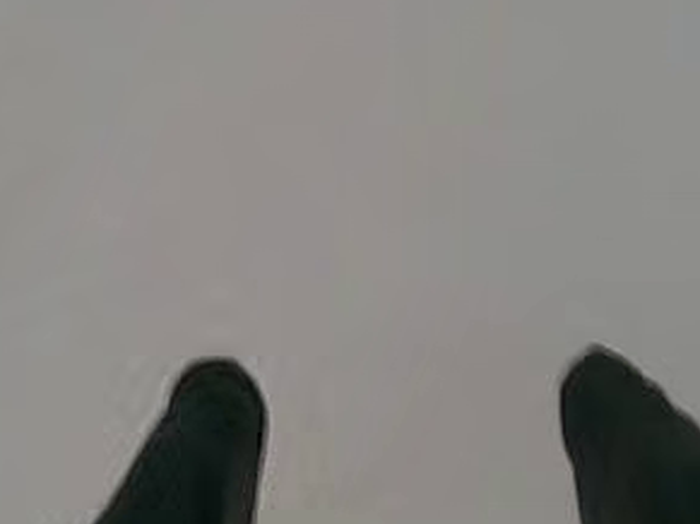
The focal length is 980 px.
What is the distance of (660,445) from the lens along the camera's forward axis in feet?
0.281

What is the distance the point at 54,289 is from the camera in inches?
12.20

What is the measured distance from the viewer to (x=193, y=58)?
378 millimetres

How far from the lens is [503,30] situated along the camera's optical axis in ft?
1.002

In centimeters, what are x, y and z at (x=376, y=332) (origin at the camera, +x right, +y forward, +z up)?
(0.6, 24.0, -1.8)

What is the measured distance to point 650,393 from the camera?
96mm

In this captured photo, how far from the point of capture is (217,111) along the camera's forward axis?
0.344m

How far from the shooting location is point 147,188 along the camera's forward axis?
0.328m

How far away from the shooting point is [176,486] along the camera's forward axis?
78 millimetres

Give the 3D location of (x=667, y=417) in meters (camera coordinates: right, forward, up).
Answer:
(0.029, 0.091, -0.014)

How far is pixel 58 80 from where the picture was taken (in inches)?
16.40
